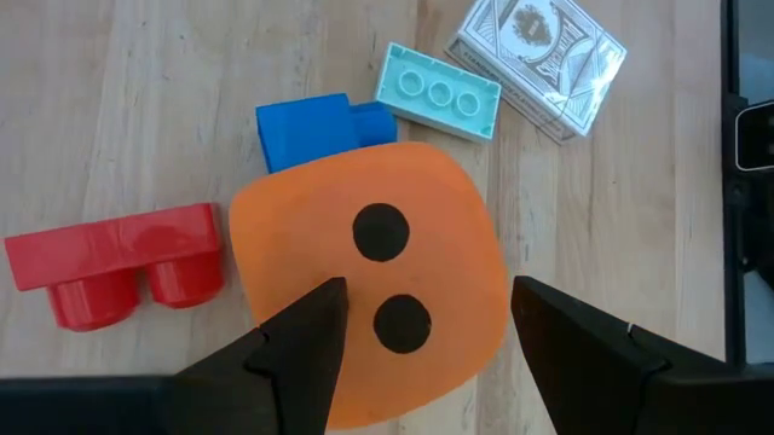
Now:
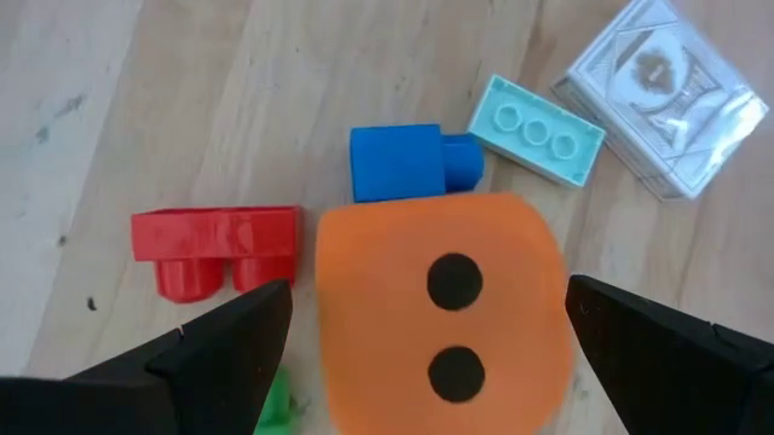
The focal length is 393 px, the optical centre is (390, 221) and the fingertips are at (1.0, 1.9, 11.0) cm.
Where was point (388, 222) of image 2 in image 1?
[307, 182]
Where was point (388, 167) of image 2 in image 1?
[301, 140]
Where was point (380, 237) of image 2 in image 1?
[300, 199]
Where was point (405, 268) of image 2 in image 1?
[329, 227]
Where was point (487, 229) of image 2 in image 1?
[407, 172]
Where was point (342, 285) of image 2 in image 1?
[269, 255]
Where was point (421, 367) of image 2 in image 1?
[365, 323]
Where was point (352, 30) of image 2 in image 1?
[238, 10]
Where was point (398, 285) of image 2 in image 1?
[324, 245]
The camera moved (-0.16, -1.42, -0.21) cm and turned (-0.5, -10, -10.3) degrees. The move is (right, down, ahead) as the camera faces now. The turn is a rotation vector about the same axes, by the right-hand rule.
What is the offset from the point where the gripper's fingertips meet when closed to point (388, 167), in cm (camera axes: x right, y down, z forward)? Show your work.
Same point in image 1: (301, 140)
Lens distortion: small
With the camera's turn undone = (301, 140) rotated by (0.5, 10, 10.3) degrees = (386, 130)
Shift in y = 130 − 167 = -37 px
Pixels from centre = 130 − 221 = -91 px
Depth = (focal length × move down − pixels from centre × move ahead) ÷ shift = (393 × (-1.42) − (-91) × (-0.21)) ÷ (-37) = (-558.06 − 19.11) ÷ (-37) = -577.17 ÷ (-37) = 15.6 cm
Right of the camera = (x − centre x) × depth ÷ focal length = (388 − 390) × 15.6 ÷ 393 = -0.1 cm
Down from the camera = (y − centre y) × depth ÷ focal length = (167 − 221) × 15.6 ÷ 393 = -2.1 cm
From the fingertips = (right, down, depth) − fingertips = (-0.1, -2.1, 15.6) − (1.0, 1.9, 11.0) = (-1.1, -4.0, 4.6) cm
Would closing now pinch that exact spot? no
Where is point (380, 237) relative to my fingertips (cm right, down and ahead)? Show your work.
Same point in image 1: (300, 199)
Lens distortion: small
With the camera's turn undone = (300, 199) rotated by (0.5, 10, 10.3) degrees = (375, 187)
Shift in y = 187 − 237 = -50 px
Pixels from centre = 187 − 221 = -34 px
Depth = (focal length × move down − pixels from centre × move ahead) ÷ shift = (393 × (-1.42) − (-34) × (-0.21)) ÷ (-50) = (-558.06 − 7.14) ÷ (-50) = -565.2 ÷ (-50) = 11.3 cm
Right of the camera = (x − centre x) × depth ÷ focal length = (380 − 390) × 11.3 ÷ 393 = -0.3 cm
Down from the camera = (y − centre y) × depth ÷ focal length = (237 − 221) × 11.3 ÷ 393 = 0.5 cm
From the fingertips = (right, down, depth) − fingertips = (-0.3, 0.5, 11.3) − (1.0, 1.9, 11.0) = (-1.3, -1.4, 0.3) cm
Would closing now pinch that exact spot? maybe
